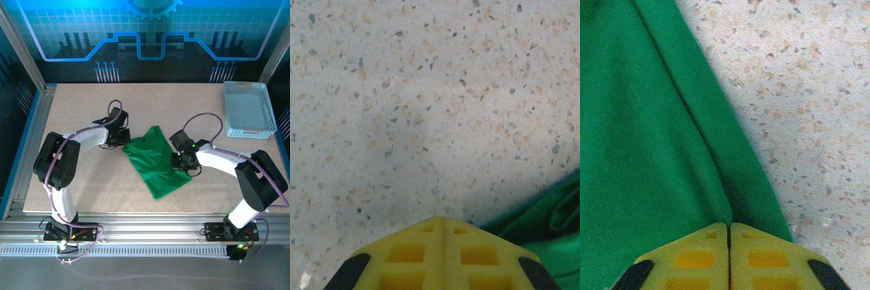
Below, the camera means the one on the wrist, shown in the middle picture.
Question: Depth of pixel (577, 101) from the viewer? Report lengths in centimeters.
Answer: Roughly 12.2 centimeters.

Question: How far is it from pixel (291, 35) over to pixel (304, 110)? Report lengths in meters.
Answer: approx 0.031 meters

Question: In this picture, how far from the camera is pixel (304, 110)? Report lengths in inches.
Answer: It's 4.0 inches away.

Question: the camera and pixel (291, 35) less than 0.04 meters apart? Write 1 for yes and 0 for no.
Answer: 0

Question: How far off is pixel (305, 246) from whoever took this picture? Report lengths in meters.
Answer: 0.104 meters or so.

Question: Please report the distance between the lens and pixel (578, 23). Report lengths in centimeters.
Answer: Approximately 11.9 centimeters.

